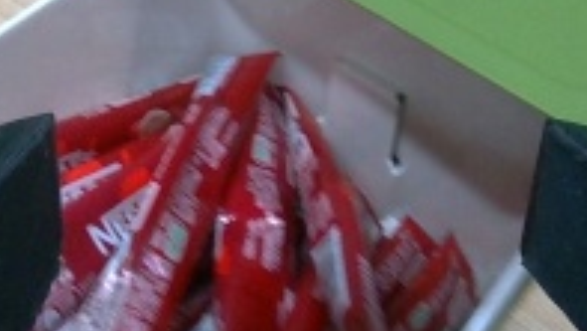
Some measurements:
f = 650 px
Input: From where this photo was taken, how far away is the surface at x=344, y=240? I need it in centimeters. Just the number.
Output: 15.8
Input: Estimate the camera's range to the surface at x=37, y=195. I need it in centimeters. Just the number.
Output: 8.7
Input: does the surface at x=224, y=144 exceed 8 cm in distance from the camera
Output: yes
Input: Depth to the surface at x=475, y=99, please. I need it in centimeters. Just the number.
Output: 18.4
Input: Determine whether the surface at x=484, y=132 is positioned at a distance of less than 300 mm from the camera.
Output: yes
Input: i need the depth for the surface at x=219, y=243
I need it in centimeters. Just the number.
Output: 17.0
